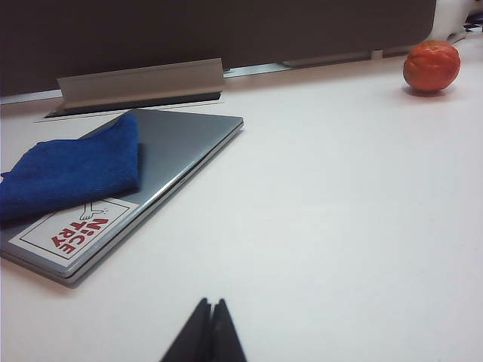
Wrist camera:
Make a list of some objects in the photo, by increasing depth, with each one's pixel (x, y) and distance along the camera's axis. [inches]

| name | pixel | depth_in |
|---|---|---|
| blue cloth | [55, 175] | 15.8 |
| gray laptop | [173, 145] | 18.3 |

